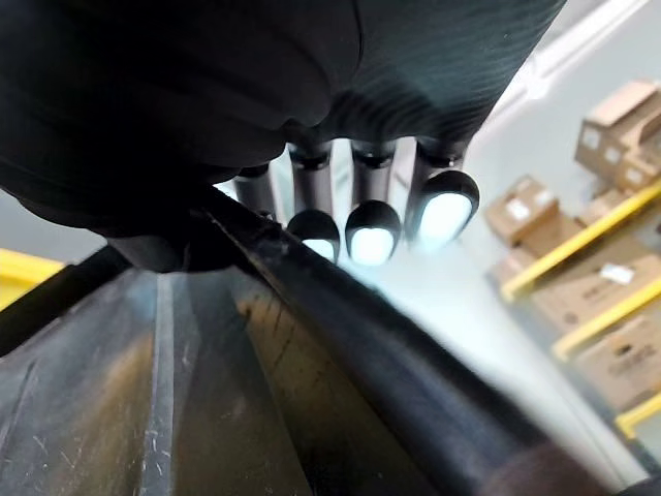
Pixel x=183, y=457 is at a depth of 8 cm.
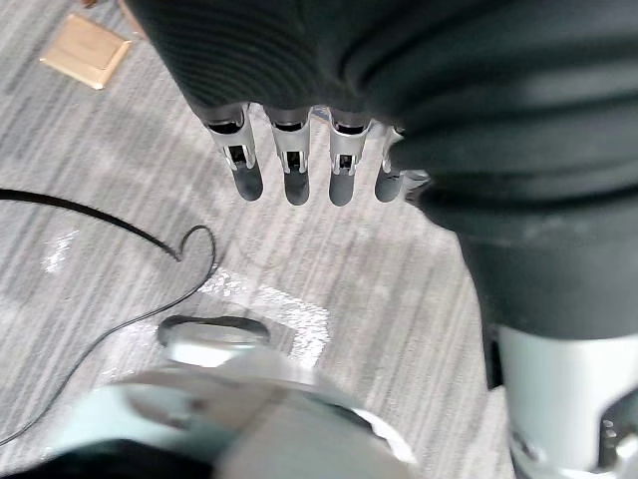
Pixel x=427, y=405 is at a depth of 61 cm.
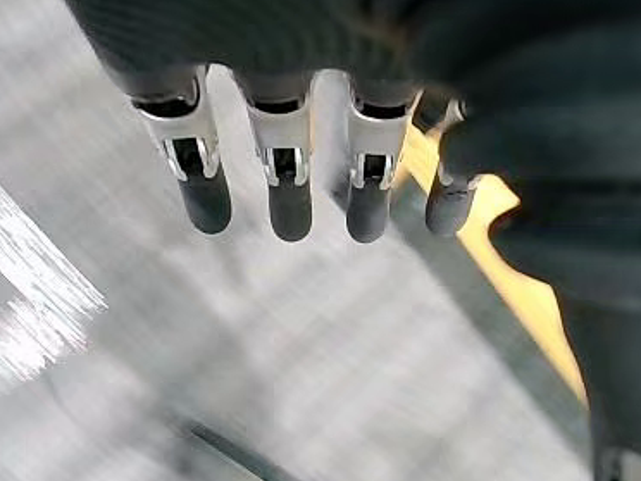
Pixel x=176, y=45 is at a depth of 10 cm.
